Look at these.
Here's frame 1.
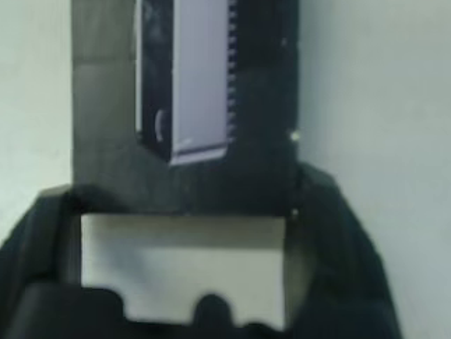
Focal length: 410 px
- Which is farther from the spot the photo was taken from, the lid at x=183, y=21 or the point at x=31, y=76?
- the point at x=31, y=76
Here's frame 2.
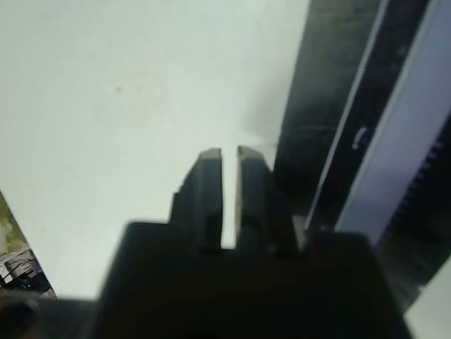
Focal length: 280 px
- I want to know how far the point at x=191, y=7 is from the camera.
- 0.115 meters
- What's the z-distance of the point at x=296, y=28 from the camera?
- 0.095 meters
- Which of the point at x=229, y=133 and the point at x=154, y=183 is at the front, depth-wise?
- the point at x=229, y=133
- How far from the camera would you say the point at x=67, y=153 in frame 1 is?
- 0.126 meters
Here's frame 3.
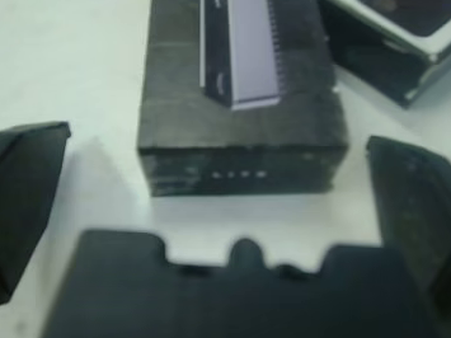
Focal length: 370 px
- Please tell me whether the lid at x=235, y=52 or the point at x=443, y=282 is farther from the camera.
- the lid at x=235, y=52
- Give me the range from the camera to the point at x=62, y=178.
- 0.116 meters
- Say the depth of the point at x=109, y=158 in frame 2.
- 0.197 meters
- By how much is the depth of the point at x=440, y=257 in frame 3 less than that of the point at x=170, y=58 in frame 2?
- 0.054 meters
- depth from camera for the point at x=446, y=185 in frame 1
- 0.120 meters
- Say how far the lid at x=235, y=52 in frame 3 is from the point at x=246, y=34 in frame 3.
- 0.008 meters
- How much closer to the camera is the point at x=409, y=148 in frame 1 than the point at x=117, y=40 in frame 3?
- 0.023 meters
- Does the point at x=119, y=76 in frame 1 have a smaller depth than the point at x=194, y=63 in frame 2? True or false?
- true
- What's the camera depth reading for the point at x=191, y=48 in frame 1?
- 0.102 meters
